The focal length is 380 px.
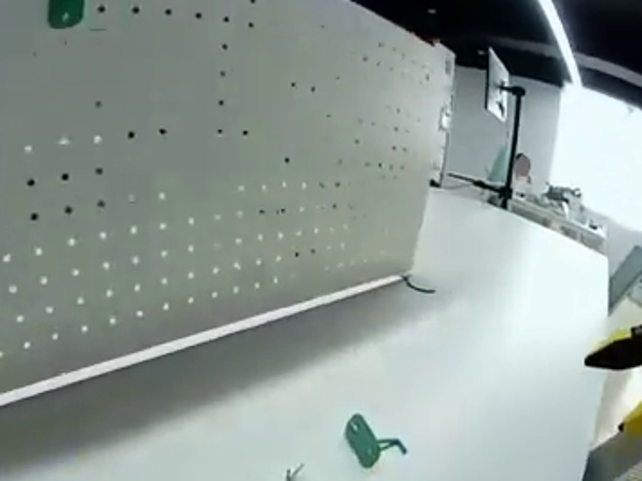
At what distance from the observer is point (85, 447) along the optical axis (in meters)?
0.200

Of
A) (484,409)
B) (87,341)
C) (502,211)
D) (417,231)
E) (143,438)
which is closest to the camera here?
(143,438)

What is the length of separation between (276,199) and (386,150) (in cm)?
18.2

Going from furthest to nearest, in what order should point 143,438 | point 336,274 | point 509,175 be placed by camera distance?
point 509,175
point 336,274
point 143,438

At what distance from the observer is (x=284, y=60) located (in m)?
0.331

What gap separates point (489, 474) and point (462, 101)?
569.4cm

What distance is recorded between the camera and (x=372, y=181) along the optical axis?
476 millimetres

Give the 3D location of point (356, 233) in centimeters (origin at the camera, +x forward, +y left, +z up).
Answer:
(48.4, -4.4, 1.0)

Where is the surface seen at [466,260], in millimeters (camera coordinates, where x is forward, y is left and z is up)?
(785, -314, -28)

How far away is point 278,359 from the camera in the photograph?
13.73 inches

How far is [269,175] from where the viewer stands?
14.13 inches

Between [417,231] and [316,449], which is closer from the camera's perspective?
[316,449]

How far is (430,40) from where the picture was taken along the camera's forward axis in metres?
4.346

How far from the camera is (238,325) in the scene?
393 millimetres

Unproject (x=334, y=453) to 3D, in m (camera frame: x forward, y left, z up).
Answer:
(0.247, -0.015, -0.152)

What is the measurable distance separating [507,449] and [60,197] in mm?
414

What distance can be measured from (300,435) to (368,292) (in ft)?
0.966

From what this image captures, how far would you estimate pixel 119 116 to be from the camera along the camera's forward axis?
0.795 ft

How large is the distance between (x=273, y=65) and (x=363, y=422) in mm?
308

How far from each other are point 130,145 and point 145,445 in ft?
0.733

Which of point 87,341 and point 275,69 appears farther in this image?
point 275,69

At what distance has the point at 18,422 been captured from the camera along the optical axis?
20.0cm

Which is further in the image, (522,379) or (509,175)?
(509,175)
